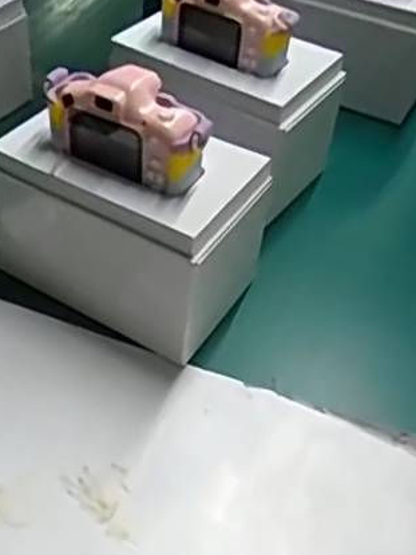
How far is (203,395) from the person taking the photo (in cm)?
46.5

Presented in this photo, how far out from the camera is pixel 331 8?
0.661 m

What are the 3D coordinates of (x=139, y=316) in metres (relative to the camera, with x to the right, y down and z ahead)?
(-0.045, 0.026, 0.543)

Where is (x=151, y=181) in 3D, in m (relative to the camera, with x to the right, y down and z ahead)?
(-0.030, -0.052, 0.441)

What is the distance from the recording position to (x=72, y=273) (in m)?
0.537

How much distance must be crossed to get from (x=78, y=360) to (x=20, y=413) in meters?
0.048

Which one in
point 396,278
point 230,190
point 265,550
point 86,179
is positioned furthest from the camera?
point 396,278

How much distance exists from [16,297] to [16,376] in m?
0.060

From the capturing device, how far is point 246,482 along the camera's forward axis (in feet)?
1.417

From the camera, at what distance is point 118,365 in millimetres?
478

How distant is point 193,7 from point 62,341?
0.234 m

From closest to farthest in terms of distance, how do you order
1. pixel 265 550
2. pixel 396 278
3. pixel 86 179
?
pixel 265 550, pixel 86 179, pixel 396 278

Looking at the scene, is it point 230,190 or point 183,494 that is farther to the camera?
point 230,190

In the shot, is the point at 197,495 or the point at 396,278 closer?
the point at 197,495

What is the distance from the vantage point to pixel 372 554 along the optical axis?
0.412 meters

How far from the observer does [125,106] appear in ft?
1.395

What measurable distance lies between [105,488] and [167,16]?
1.033 ft

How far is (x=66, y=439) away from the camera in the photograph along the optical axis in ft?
1.425

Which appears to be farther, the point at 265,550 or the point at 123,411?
the point at 123,411

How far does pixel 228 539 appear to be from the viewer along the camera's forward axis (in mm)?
408

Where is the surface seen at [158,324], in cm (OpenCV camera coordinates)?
(-3.3, 3.1, 54.1)

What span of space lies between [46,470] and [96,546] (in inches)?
1.95

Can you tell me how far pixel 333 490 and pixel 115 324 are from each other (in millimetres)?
187
